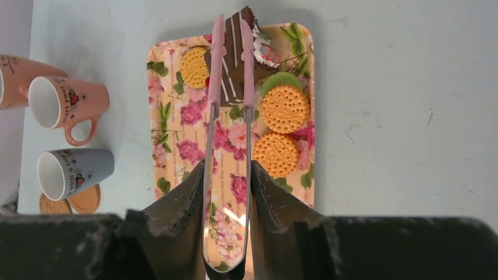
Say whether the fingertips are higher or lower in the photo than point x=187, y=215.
higher
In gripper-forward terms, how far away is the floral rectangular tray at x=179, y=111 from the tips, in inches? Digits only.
6.7
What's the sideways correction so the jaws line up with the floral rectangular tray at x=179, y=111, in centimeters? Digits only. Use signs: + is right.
-6.4
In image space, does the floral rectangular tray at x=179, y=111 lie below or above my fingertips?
above
